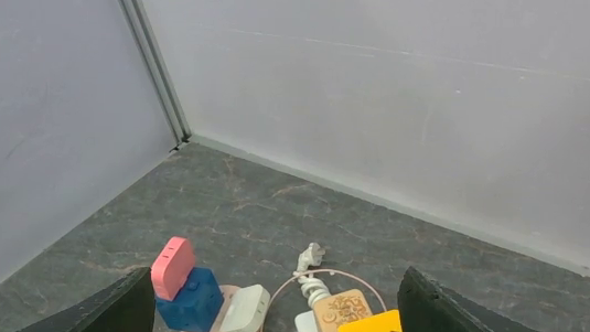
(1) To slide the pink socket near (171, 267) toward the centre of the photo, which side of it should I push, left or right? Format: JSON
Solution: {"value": "left"}
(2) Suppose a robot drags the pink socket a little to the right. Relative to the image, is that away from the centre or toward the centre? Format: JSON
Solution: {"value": "toward the centre"}
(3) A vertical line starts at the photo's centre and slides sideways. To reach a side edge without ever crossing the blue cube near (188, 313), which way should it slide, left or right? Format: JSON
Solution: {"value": "right"}
